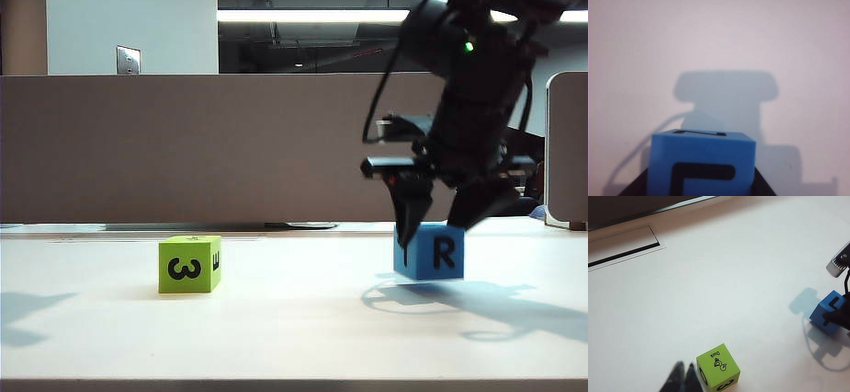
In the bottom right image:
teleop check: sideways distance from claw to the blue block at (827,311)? 0.22 m to the right
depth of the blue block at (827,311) 0.41 m
